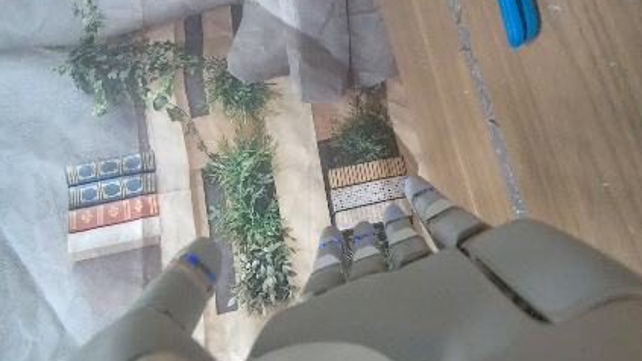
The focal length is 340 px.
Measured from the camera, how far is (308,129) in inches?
20.29

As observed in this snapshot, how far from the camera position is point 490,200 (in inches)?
11.43

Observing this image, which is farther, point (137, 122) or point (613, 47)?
point (137, 122)

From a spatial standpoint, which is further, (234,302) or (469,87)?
(234,302)

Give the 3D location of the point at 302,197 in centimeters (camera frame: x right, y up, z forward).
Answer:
(-2.4, -2.4, 50.8)

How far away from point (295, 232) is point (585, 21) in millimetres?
419

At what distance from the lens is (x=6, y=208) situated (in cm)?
57.2

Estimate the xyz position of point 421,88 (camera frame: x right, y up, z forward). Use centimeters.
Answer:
(12.8, 10.6, 42.1)

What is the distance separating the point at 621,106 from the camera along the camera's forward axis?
0.130 m

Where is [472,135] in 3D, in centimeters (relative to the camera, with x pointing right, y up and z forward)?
(13.7, 3.7, 29.3)

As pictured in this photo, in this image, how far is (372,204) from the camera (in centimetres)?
49.7

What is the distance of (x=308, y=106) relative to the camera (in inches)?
20.48

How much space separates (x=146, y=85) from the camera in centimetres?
55.6

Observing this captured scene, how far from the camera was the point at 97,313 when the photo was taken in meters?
0.520

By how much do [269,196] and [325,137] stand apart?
11.7 cm

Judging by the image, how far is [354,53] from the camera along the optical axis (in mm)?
553

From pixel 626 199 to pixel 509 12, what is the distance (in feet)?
0.337

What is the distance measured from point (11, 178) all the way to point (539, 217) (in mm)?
724

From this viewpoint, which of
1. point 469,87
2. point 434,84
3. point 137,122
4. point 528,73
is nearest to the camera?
point 528,73

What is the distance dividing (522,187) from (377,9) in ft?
1.354

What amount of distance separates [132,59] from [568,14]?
59.3cm

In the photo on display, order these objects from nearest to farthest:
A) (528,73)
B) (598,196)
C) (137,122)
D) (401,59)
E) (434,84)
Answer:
(598,196) < (528,73) < (434,84) < (401,59) < (137,122)

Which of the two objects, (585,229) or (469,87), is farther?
(469,87)
